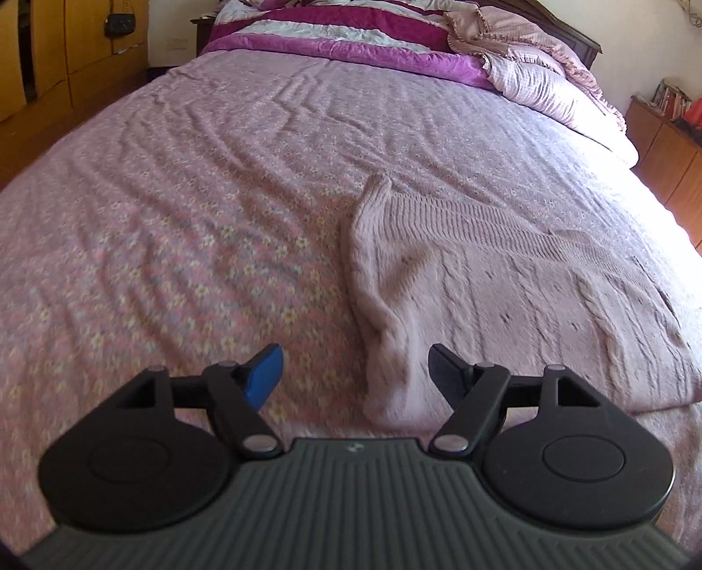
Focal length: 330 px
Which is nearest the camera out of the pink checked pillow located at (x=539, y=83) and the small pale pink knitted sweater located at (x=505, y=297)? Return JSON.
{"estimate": "small pale pink knitted sweater"}
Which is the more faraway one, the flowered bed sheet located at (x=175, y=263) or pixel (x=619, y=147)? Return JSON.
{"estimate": "pixel (x=619, y=147)"}
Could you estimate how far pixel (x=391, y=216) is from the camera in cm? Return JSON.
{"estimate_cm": 31.0}
